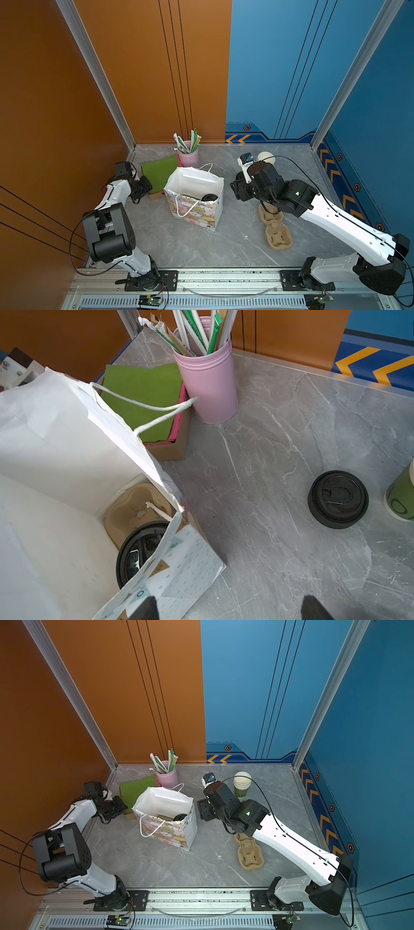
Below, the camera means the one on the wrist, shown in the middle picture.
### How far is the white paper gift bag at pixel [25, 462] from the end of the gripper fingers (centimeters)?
The gap between the jaw tips and the white paper gift bag at pixel [25, 462] is about 28.4 centimeters.

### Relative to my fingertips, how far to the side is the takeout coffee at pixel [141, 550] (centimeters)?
The side-to-side move that centers the gripper on the takeout coffee at pixel [141, 550] is 9.2 centimeters to the left.

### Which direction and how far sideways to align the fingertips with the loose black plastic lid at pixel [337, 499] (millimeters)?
The arm's lateral step to align the jaws with the loose black plastic lid at pixel [337, 499] is 179 millimeters to the right.

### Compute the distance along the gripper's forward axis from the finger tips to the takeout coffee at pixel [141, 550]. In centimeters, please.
In the gripper's forward direction, the gap from the tips to the takeout coffee at pixel [141, 550] measures 11.9 centimeters.

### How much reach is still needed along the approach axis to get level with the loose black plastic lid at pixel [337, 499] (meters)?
Measured along the approach axis, the fingertips are short of the loose black plastic lid at pixel [337, 499] by 0.240 meters.

